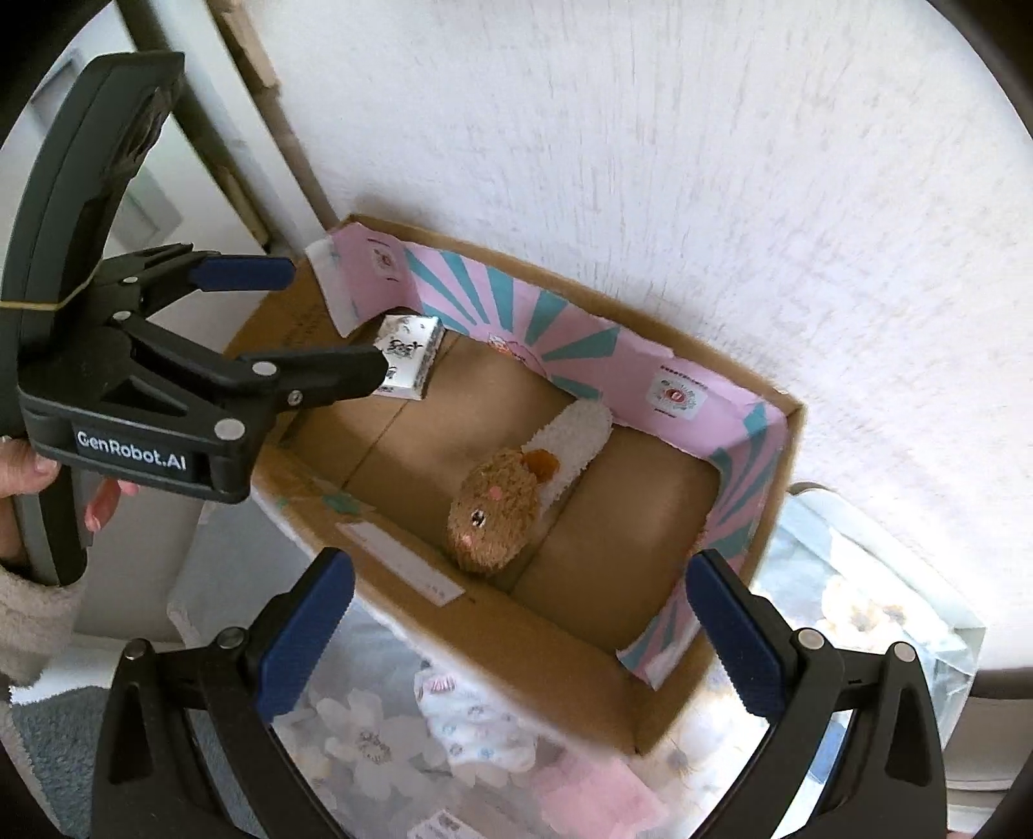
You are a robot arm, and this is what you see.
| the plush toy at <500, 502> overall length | 12 centimetres |
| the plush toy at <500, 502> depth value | 20 centimetres |
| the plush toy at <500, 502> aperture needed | 4 centimetres |
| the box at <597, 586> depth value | 21 centimetres |
